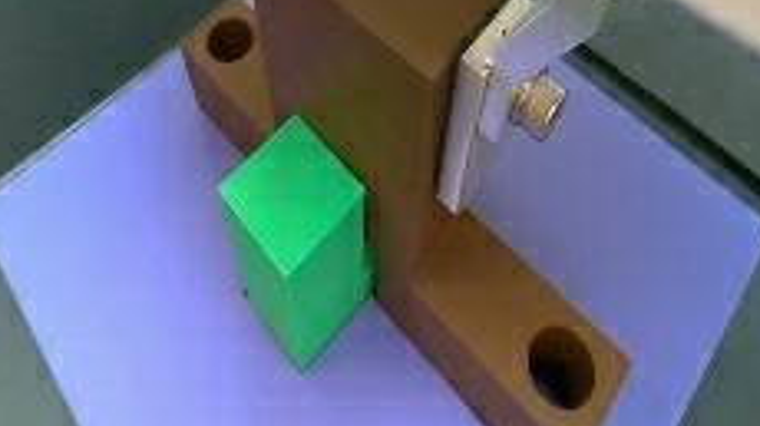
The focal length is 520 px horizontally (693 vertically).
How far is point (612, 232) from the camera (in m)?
0.203
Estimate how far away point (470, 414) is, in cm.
17.3
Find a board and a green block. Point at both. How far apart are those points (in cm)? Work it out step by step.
Board: at (130, 401), depth: about 17.3 cm
Green block: at (302, 242), depth: about 13.9 cm
Gap in the image plane: about 7.4 cm
Depth gap = 17.3 - 13.9 = 3.4 cm
Distance = sqrt(gap in the image plane^2 + depth gap^2) = sqrt(7.4^2 + 3.4^2) = 8.1 cm
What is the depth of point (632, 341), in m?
0.184
